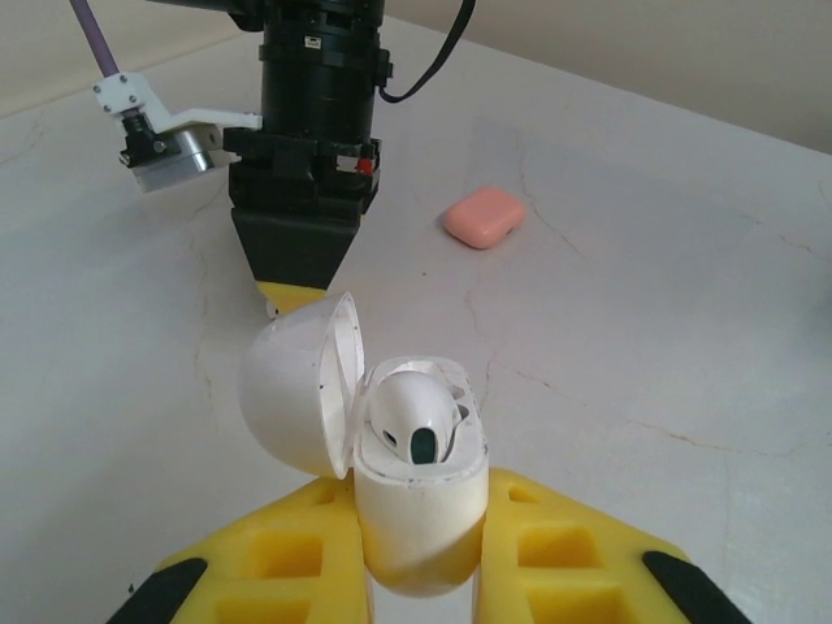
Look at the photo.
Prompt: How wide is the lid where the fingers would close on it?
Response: around 1.9 cm

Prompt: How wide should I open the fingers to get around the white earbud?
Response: around 1.4 cm

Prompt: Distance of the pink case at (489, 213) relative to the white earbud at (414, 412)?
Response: around 31.5 cm

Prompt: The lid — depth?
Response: around 7.1 cm

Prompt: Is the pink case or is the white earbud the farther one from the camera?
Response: the pink case

